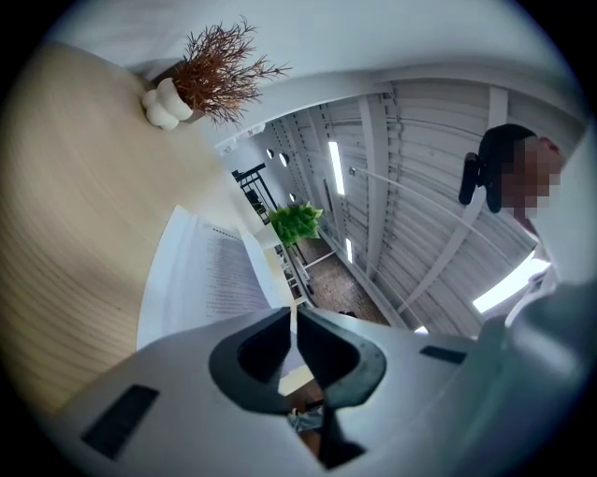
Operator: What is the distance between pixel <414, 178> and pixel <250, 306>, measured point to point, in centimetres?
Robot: around 264.1 cm
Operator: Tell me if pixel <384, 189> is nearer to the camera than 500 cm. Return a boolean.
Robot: true
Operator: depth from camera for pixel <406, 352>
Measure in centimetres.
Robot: around 4.0 cm
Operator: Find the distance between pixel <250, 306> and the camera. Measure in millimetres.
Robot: around 178 mm
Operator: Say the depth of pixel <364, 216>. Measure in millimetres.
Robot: around 3567 mm
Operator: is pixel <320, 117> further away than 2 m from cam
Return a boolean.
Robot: true
